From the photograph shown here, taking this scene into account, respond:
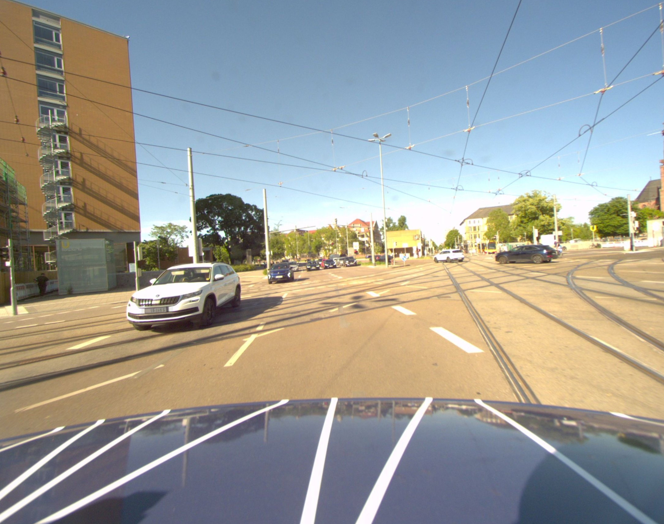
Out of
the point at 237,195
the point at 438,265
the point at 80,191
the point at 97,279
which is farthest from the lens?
the point at 237,195

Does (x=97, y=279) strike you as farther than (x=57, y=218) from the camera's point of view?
No

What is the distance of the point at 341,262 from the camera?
1920 inches

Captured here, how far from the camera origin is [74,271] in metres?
23.7

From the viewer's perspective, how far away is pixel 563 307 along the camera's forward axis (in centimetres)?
766

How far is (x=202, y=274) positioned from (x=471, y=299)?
28.7 ft

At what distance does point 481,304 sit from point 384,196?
2318 centimetres

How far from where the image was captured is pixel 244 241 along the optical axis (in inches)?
2730

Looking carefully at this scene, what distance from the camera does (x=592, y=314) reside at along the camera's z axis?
6.77 meters

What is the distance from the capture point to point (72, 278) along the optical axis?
69.3ft

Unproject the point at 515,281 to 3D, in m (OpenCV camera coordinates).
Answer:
(8.95, 0.95, 13.51)

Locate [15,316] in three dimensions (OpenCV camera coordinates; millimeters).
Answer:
(-14257, 2456, 12779)

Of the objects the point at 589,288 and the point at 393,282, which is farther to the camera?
the point at 393,282

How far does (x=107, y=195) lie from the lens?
42.0m

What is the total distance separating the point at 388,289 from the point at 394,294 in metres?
2.11

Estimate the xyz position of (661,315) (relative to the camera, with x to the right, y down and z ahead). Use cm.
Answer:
(757, 122, 634)

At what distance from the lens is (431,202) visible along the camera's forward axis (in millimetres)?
21592

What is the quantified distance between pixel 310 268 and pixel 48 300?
26386 mm

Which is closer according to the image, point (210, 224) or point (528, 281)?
point (528, 281)

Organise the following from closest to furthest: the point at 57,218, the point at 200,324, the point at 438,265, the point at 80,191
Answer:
the point at 200,324 < the point at 438,265 < the point at 57,218 < the point at 80,191

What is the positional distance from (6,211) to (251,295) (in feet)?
97.3

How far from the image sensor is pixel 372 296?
11556 mm

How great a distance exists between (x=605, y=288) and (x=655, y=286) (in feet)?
4.85
